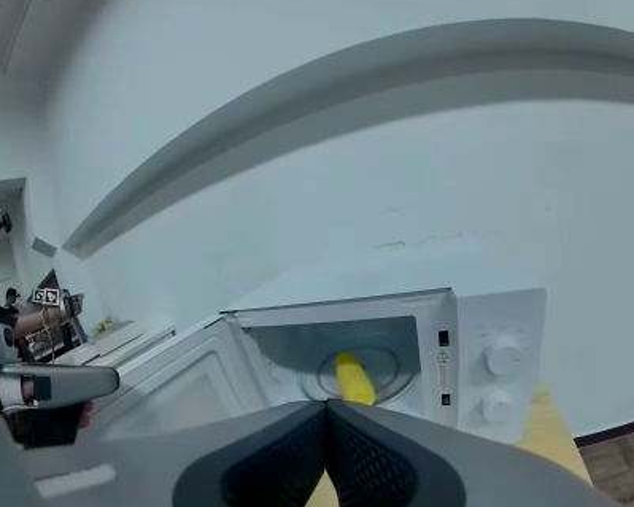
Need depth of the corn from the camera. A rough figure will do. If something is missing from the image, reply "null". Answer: Approx. 372mm.
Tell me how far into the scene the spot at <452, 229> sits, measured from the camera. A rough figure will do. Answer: Approx. 616mm.
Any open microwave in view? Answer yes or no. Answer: Yes.
